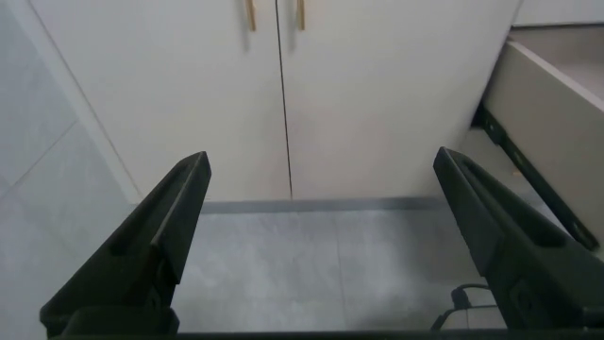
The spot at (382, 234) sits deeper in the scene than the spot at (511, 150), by 306 mm.
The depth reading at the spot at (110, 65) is 545 mm.
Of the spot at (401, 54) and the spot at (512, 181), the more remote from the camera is the spot at (512, 181).
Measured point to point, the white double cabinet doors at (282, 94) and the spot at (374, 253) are 490 mm apart.
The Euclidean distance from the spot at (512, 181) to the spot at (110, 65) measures 942 mm.
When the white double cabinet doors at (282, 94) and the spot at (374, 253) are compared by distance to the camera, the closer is the white double cabinet doors at (282, 94).
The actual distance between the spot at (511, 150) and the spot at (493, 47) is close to 189 mm.
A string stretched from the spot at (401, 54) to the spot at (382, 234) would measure 505 mm.
